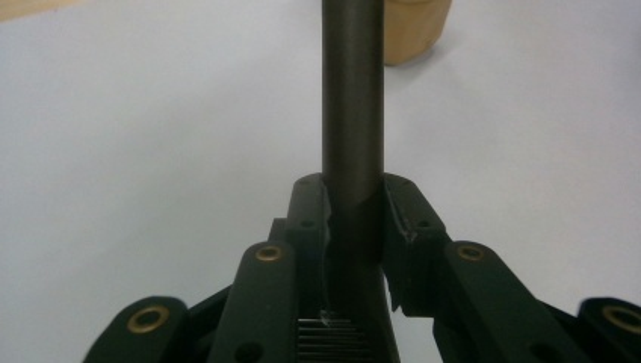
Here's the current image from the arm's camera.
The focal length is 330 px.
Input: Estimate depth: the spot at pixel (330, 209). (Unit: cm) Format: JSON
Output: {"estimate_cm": 8.4}
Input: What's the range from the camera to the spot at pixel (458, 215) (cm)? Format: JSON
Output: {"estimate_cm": 21.9}
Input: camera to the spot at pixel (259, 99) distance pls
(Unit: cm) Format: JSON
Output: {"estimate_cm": 24.3}
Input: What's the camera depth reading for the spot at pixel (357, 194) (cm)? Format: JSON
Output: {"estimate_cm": 8.1}
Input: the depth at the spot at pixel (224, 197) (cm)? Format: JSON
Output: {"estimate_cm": 20.4}
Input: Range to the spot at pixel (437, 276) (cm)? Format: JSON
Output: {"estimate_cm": 7.1}
